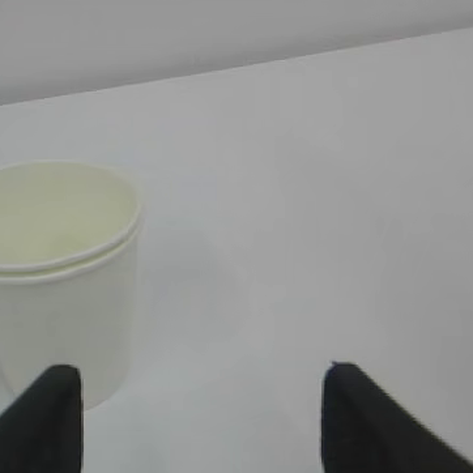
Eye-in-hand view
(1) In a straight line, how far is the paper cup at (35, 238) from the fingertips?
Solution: approx. 170 mm
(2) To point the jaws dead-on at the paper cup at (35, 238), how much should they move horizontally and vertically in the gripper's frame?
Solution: left: 69 mm / down: 24 mm
